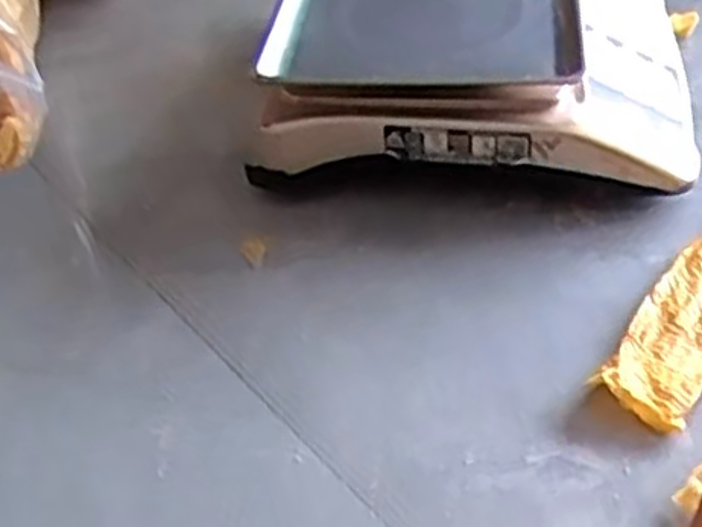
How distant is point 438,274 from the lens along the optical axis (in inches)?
28.31

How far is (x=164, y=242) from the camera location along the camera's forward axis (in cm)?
80.2

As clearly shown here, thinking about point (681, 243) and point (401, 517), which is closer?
point (401, 517)

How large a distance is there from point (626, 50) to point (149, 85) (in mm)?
472

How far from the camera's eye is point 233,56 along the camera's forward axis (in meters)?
1.03

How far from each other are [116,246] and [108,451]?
22.3cm

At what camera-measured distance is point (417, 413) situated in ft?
2.03

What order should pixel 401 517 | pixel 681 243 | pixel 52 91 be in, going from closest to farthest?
pixel 401 517 < pixel 681 243 < pixel 52 91

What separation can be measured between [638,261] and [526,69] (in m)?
0.16

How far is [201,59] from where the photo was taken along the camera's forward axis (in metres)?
1.03

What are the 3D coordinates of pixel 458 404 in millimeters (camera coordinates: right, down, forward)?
(67, 88, 625)

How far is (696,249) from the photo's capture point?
0.68 m

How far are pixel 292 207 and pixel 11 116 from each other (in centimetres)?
22.9

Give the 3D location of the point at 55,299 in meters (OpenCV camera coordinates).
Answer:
(-0.214, 0.026, 0.755)

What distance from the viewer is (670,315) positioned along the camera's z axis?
63.6 centimetres

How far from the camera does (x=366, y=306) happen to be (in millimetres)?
698

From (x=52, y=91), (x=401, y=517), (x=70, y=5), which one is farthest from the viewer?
(x=70, y=5)

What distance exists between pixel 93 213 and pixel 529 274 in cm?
35.0

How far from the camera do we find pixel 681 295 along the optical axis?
65.1 centimetres

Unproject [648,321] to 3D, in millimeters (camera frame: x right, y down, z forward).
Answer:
(192, 38, 634)

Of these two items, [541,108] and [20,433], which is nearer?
[20,433]

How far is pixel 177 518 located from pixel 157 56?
1.844 ft

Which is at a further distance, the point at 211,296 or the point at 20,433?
the point at 211,296
